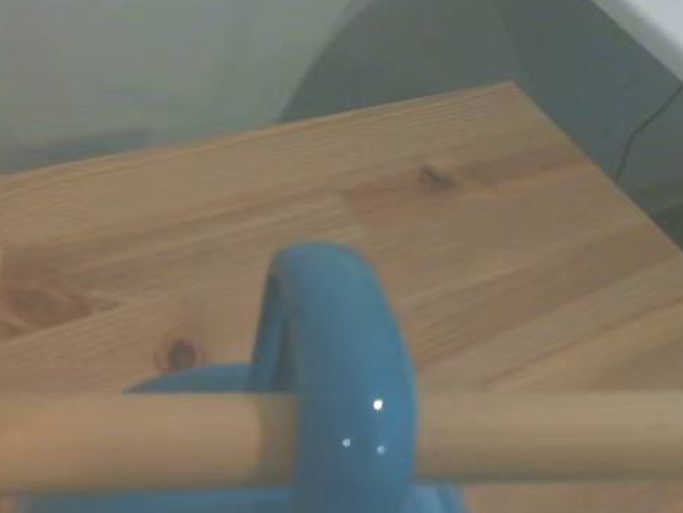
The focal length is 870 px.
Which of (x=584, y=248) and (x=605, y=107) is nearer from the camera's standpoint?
(x=584, y=248)

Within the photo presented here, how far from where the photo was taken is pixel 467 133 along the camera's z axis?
524 millimetres

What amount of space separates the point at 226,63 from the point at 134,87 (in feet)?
0.321

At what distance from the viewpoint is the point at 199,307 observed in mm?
374

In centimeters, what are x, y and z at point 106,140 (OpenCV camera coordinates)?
(-23.1, -11.4, 85.2)

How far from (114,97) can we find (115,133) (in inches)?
1.87

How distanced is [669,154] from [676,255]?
119.7 cm

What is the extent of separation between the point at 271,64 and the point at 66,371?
618 millimetres

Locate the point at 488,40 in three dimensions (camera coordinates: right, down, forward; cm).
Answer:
(17.9, -26.4, 108.3)

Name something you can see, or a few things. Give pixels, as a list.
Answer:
- peg (561, 432)

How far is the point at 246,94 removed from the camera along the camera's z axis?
2.997 feet

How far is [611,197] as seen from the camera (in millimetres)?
524

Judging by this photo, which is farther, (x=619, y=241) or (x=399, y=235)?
(x=619, y=241)

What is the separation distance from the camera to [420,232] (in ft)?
1.478

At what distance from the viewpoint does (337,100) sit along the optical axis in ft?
3.307

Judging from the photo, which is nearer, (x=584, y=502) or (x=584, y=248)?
(x=584, y=502)

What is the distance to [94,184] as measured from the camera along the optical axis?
0.404 meters

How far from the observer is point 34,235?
1.222 feet
